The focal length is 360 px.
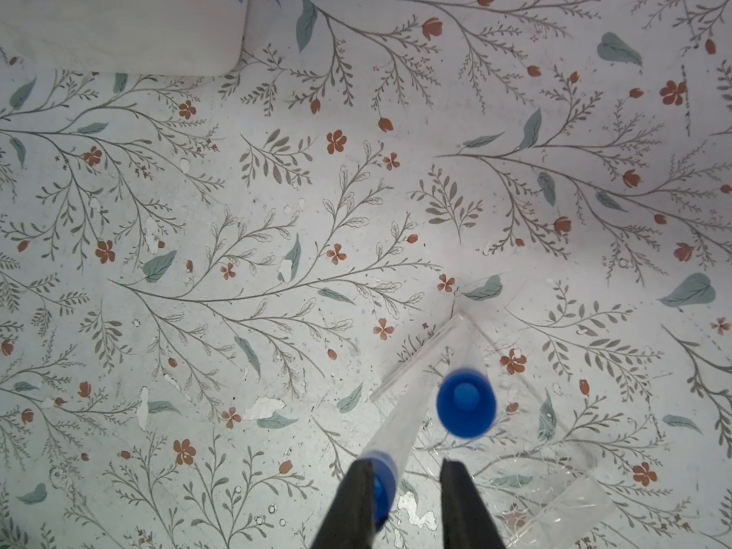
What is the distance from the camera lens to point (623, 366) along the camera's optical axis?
0.220 m

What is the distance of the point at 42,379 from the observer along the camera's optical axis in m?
0.329

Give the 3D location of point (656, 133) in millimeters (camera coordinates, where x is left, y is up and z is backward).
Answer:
(-196, 89, -221)

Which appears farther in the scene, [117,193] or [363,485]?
[117,193]

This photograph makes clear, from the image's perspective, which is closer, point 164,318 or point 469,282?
point 469,282

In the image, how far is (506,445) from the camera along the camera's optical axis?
0.236 metres

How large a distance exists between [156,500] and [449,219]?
0.299 meters

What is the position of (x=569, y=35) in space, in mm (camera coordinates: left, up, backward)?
(-143, 157, -239)

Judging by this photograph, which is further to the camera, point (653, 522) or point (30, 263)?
point (30, 263)

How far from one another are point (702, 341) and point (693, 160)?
4.40 inches

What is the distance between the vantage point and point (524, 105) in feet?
0.800

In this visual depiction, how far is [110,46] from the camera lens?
0.899ft

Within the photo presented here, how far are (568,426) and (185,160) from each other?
34.0 cm

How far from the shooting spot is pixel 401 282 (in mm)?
260

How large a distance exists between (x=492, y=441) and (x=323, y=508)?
0.130 m

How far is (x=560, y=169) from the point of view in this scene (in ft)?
0.774

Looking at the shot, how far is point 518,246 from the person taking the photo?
0.789 ft

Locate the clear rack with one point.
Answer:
(556, 499)
